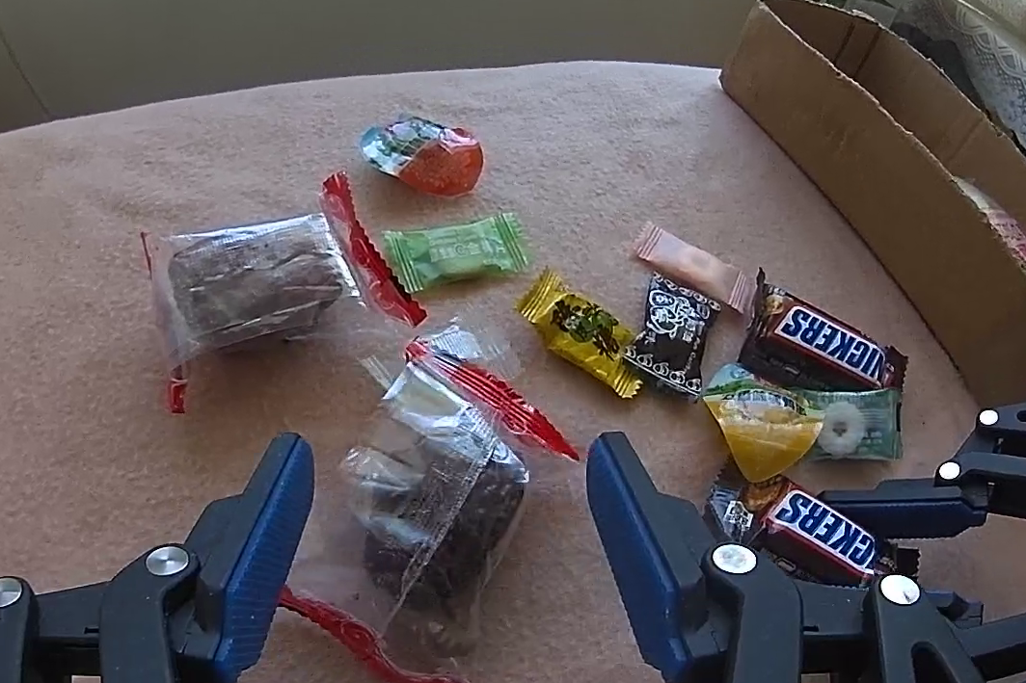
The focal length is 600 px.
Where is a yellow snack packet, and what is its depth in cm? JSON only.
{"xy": [571, 323], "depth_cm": 18.2}
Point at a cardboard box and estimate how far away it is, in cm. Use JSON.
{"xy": [882, 131], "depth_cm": 21.1}
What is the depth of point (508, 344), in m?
0.184
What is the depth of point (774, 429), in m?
0.156
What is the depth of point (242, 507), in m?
0.092
